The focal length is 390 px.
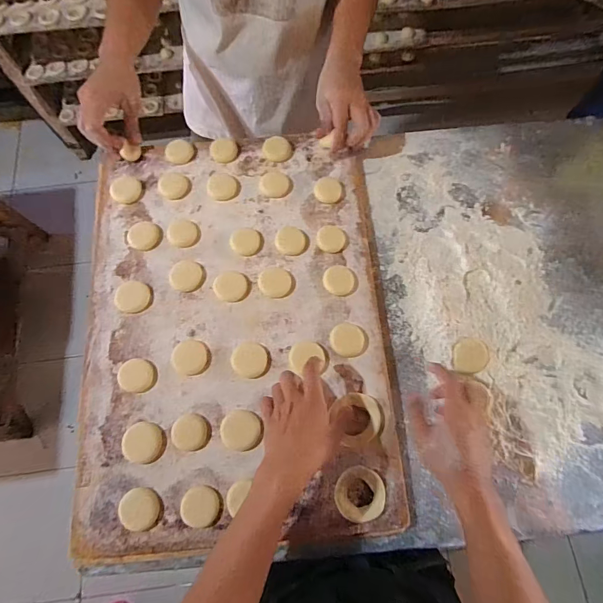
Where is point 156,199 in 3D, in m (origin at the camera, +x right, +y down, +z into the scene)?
(-0.237, -0.167, 0.631)

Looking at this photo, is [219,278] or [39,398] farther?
[39,398]

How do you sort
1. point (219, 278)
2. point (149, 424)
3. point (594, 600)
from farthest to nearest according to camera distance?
point (594, 600), point (219, 278), point (149, 424)

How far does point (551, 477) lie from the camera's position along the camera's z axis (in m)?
0.508

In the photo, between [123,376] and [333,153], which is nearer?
[123,376]

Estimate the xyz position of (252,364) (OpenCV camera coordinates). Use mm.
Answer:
(-69, 89, 547)

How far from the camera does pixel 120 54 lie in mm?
610

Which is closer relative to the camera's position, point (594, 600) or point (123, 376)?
point (123, 376)

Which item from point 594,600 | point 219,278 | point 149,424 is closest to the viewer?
point 149,424

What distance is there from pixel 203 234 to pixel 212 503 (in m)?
0.382

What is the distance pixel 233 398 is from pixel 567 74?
6.870ft

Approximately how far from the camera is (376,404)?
1.727 feet

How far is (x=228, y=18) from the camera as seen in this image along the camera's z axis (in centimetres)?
63.6

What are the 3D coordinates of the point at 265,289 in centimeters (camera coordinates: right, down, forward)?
(-5.4, -1.7, 57.9)

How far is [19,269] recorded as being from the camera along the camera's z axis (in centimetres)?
147.8

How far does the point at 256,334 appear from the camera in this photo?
0.560 meters

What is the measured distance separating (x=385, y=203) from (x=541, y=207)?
25.6cm

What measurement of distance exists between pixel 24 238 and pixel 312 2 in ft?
4.833

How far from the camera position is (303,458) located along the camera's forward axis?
0.414 metres

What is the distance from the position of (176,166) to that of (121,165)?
9.1 cm

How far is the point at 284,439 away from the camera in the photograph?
1.396ft

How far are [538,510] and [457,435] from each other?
0.641 ft

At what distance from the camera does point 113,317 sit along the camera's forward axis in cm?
56.7
